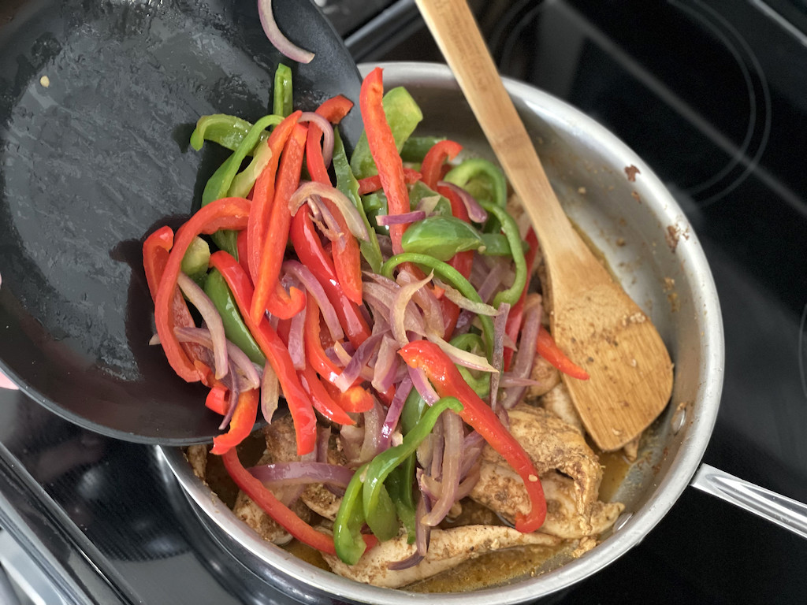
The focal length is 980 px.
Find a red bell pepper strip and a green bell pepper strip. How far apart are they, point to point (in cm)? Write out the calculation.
Red bell pepper strip: pixel (321, 175), depth ≈ 46.8 cm
Green bell pepper strip: pixel (353, 195), depth ≈ 47.4 cm
Gap in the image plane ≈ 1.8 cm
Depth gap = 47.4 - 46.8 = 0.6 cm
Straight-line distance = √(gap in the image plane² + depth gap²) = √(1.8² + 0.6²) = 1.9 cm
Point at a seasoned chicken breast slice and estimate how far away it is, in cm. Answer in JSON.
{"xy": [436, 556], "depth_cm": 46.3}
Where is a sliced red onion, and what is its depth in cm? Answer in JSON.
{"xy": [525, 349], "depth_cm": 50.1}
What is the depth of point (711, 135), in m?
0.598
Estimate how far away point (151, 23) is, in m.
0.460
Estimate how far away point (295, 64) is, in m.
0.492
